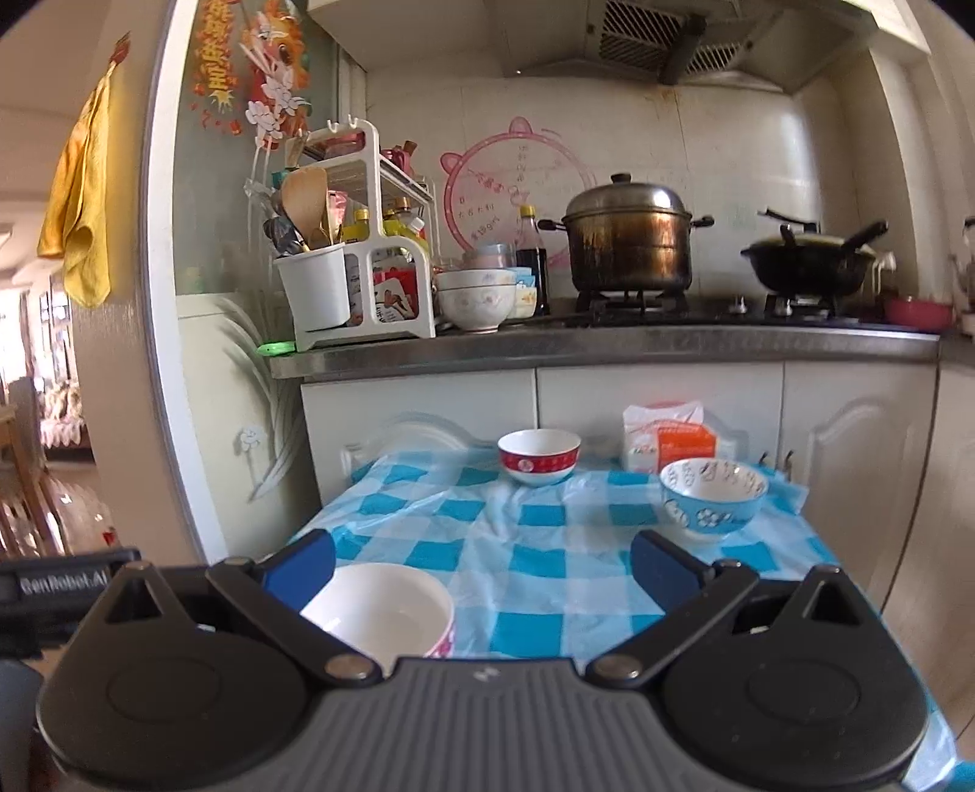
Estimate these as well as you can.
Query: Compared to the small red-banded white bowl located at <536, 457>, is the white utensil rack located at <364, 174> more to the left or to the right in this photo?
Result: Left
Query: If someone slid the small red-banded white bowl located at <536, 457> over to the white utensil rack located at <364, 174>, would it travel up or down in the frame?
Result: Up
Query: To reach where the blue cartoon bowl located at <702, 479> sits, must the steel pot located at <627, 229> move closer to the camera or farther from the camera?
Result: Closer
Query: To get the white utensil rack located at <364, 174> over to the blue cartoon bowl located at <702, 479>, would it have to go right or left in the image?
Result: Right
Query: Getting the steel pot located at <627, 229> to the white utensil rack located at <364, 174> means moving it which way on screen, right or left?
Result: Left
Query: Can you tell me if the small red-banded white bowl located at <536, 457> is too wide for a gripper that opens to 200 mm? Reply YES or NO.
Result: NO
Query: which way does the steel pot located at <627, 229> move in the image to get to the small red-banded white bowl located at <536, 457>, up or down?
Result: Down
